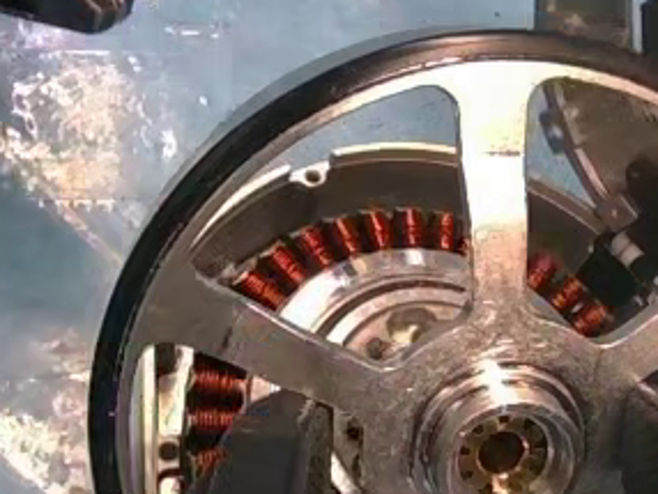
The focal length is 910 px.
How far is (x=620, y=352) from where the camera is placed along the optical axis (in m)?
0.092

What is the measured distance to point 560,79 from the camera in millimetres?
88

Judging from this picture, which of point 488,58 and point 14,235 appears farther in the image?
point 14,235

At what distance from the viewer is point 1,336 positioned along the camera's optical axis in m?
0.167

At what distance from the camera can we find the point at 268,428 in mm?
81

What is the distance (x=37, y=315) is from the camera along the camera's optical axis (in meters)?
0.170

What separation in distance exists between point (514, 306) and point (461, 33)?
0.027 meters

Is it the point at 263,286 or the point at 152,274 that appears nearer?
the point at 152,274

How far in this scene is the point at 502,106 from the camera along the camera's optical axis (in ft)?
0.284

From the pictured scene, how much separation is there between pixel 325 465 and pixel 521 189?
32 mm

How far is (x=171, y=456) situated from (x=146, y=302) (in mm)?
24

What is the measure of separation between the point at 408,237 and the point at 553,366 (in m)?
0.047

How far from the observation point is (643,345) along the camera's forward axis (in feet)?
0.303

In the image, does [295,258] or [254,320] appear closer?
[254,320]

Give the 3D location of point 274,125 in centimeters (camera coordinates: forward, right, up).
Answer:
(8.9, -0.5, 1.2)

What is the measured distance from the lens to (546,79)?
3.43 inches

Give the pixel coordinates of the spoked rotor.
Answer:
(481, 217)

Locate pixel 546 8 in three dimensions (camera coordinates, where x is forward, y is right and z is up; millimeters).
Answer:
(145, 35, 38)
